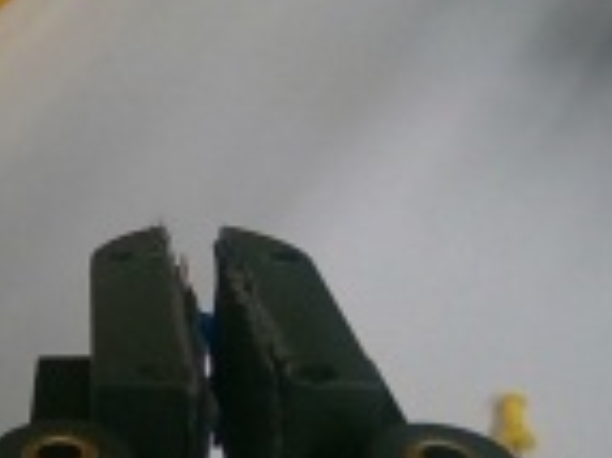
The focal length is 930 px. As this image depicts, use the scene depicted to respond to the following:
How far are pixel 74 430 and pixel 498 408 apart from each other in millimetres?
197

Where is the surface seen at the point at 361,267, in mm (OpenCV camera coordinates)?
(14, 11, 272)

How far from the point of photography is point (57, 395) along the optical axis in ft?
0.276

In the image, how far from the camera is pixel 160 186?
0.270m

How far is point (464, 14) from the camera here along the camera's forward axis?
0.349 metres

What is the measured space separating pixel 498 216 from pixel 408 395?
7.2 cm

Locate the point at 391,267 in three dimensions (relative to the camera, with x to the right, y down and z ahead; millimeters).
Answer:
(23, 11, 275)

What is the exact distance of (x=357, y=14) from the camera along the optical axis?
33.5 cm

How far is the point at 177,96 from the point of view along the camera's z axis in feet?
0.959

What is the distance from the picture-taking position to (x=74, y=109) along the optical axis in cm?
27.9

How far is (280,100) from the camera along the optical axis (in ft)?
0.992

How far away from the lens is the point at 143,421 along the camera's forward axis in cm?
7.7

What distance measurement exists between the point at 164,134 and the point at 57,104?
34 millimetres

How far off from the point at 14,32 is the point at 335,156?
11.0 cm

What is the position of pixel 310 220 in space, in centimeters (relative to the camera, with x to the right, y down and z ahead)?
(0.0, -0.2, 27.7)

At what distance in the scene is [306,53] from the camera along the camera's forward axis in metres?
0.318

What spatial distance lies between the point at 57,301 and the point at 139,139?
0.206 feet
